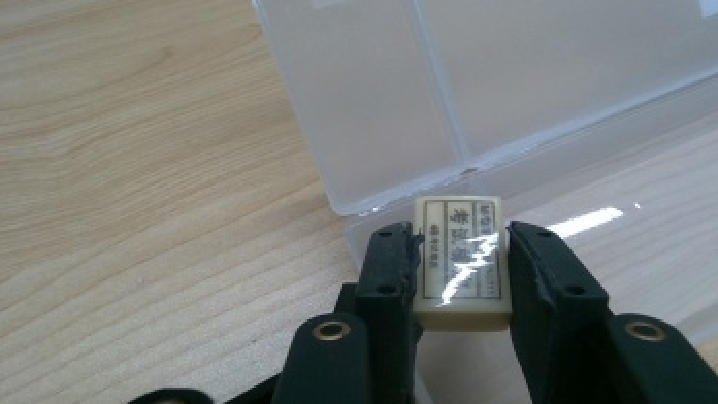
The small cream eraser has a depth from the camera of 9.5 cm.
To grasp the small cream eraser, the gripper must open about 1.9 cm.
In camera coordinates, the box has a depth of 15.0 cm.
